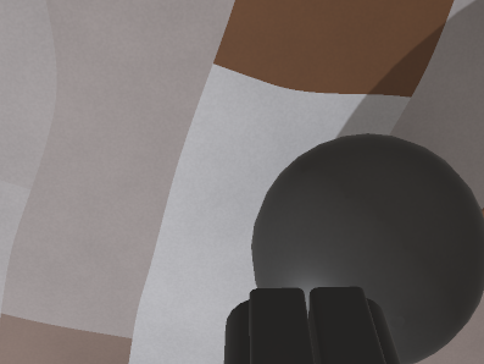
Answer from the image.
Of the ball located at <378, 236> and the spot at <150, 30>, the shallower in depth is the ball located at <378, 236>.
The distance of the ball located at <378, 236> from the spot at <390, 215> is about 0.5 cm.
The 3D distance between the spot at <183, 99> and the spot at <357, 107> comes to 4.6 cm.
